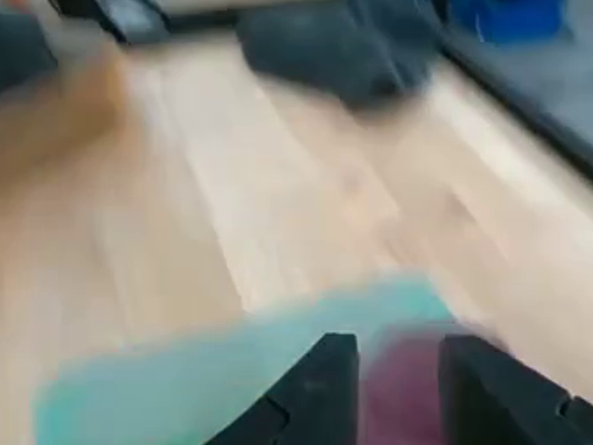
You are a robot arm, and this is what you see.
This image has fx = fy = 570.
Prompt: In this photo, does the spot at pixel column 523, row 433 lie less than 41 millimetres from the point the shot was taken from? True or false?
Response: False.

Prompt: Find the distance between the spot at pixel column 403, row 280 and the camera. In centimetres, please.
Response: 37.0

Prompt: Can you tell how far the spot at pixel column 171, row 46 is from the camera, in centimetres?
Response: 65.1

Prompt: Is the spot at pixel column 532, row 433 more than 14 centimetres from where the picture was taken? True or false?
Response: False.

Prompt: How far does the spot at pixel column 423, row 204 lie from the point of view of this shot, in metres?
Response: 0.432

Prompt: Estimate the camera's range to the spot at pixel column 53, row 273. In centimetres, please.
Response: 38.6

